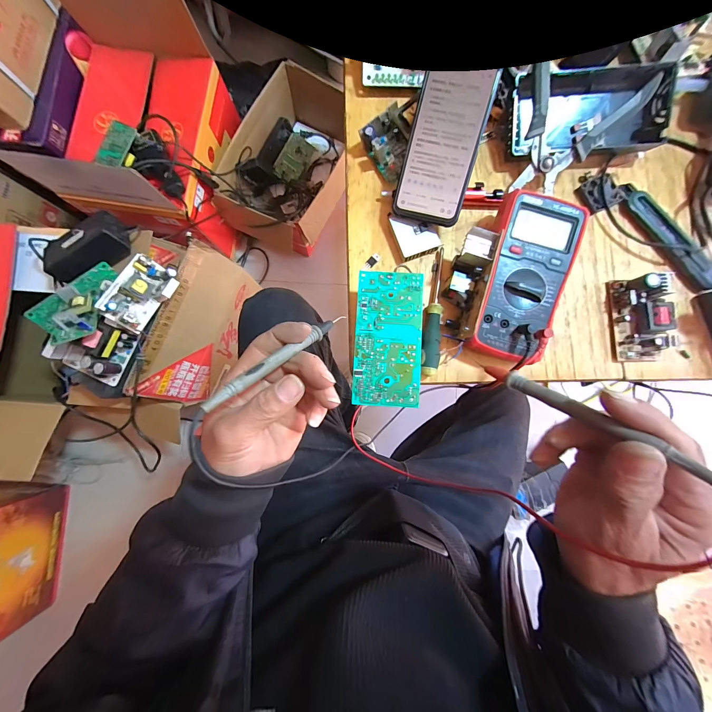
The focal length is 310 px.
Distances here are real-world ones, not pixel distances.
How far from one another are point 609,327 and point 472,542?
0.371 meters

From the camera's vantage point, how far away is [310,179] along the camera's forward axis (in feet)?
2.988

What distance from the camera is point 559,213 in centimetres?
33.9

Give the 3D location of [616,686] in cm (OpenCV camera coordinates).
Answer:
(17.4, 22.1, 20.8)

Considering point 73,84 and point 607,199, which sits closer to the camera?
point 607,199

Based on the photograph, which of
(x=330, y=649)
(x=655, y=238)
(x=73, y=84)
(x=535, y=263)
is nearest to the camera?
(x=330, y=649)

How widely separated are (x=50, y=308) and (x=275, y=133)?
2.362ft

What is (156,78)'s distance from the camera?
725mm

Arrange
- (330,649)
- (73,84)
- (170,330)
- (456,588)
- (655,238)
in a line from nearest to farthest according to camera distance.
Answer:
(330,649) < (456,588) < (655,238) < (170,330) < (73,84)

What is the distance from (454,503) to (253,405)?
424 mm

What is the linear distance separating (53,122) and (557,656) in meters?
1.162

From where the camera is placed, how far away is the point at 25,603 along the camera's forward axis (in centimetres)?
77.1

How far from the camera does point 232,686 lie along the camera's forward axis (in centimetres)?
20.6

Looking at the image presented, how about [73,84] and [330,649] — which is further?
[73,84]

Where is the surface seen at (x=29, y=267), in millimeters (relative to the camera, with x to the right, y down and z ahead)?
(-710, -193, 675)

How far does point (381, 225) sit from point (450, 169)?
9.7 centimetres

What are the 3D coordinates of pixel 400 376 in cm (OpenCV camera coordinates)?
(4.8, 2.2, 33.4)

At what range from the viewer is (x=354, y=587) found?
0.898ft

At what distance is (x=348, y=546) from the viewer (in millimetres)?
331

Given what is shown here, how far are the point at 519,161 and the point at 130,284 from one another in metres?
0.590

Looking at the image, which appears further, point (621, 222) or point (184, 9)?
point (184, 9)

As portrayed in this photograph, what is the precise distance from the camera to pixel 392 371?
1.095 ft

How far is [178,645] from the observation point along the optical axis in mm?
229
